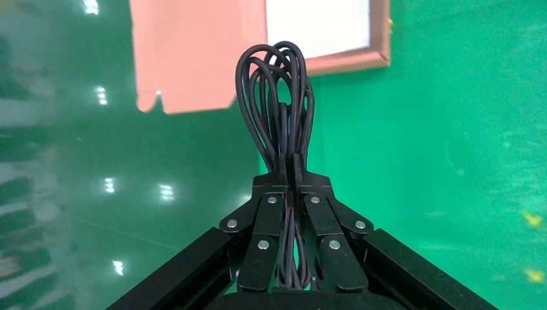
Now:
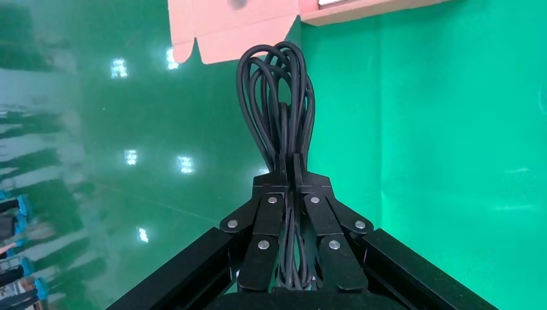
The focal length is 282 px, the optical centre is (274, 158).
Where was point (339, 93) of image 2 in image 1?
hidden
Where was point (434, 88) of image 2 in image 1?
[368, 141]
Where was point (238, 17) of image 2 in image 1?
[198, 73]
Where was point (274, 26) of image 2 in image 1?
[229, 83]
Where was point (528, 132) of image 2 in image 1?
[445, 183]
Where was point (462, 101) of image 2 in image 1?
[392, 154]
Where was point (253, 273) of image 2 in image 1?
on the gripper
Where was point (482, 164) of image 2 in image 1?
[412, 210]
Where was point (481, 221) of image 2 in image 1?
hidden
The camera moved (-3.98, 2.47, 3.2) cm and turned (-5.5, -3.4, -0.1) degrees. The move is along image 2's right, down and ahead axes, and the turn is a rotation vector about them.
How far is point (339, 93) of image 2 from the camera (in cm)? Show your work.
Match in image 1: hidden, so can't triangulate
Estimated depth ≈ 37.8 cm
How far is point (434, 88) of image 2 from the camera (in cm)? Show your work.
Match in image 1: (368, 141)
Lens distortion: small
Corrected for the turn = (368, 141) rotated by (5.5, 3.4, 0.1) degrees = (388, 113)
Shift in x = 388 - 434 = -46 px
Pixels from centre = 388 - 274 = 114 px
Depth = (focal length · move right - pixels from centre · move ahead) / shift = (282 · (-3.98) - 114 · 3.2) / (-46) = (-1122.36 - 364.8) / (-46) = -1487.16 / (-46) = 32.3 cm
